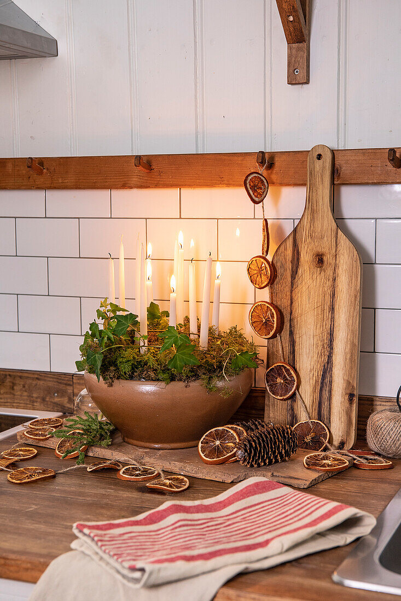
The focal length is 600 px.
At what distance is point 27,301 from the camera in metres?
1.43

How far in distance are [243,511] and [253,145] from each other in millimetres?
724

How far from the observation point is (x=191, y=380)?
1.03 meters

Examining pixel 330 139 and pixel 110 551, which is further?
pixel 330 139

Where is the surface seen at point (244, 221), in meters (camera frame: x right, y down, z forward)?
(0.09, -0.16, 1.23)

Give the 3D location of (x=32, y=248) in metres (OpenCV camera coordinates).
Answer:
(-0.39, -0.12, 1.41)

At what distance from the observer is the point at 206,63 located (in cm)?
123

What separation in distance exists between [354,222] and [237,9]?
0.49 metres

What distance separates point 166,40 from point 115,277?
51cm

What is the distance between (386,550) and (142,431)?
0.45 meters

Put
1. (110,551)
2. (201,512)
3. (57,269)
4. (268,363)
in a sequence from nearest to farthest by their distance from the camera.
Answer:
1. (110,551)
2. (201,512)
3. (268,363)
4. (57,269)

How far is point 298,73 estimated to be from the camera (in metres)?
1.15

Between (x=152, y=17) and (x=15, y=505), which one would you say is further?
(x=152, y=17)

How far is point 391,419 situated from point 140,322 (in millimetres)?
478

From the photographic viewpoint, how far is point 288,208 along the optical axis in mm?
1199

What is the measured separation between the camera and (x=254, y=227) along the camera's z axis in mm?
1228

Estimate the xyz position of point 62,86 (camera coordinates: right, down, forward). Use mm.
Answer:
(-308, -479, 1347)

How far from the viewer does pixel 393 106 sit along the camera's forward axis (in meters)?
1.12

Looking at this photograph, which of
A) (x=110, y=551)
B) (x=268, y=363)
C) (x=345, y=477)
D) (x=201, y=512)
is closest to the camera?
(x=110, y=551)

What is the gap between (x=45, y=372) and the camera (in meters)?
1.42

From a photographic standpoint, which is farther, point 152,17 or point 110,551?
point 152,17

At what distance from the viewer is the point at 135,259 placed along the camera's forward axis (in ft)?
4.34

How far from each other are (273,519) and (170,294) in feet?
1.46
